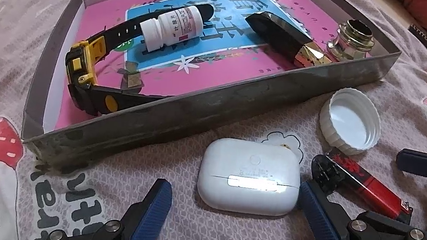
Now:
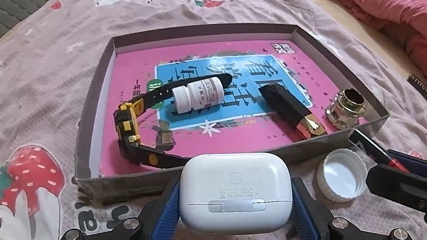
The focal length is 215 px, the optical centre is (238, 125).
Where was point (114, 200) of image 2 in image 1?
[71, 163]
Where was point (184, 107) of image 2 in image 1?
[155, 42]
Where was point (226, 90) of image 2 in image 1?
[206, 24]
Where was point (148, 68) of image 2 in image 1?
[118, 13]
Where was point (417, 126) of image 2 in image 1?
[426, 74]
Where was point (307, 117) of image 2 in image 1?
[307, 45]
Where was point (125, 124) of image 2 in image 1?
[75, 62]
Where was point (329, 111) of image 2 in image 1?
[332, 45]
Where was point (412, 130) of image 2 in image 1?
[421, 77]
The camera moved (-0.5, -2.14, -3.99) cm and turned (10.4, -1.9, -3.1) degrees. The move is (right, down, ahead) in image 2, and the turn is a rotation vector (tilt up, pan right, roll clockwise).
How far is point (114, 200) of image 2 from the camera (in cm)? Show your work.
Match in image 1: (71, 163)
Lens distortion: too large to triangulate
Estimated depth ≈ 13.9 cm
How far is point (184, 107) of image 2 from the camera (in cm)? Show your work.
Match in image 1: (155, 42)
Lens distortion: too large to triangulate
Estimated depth ≈ 19.4 cm
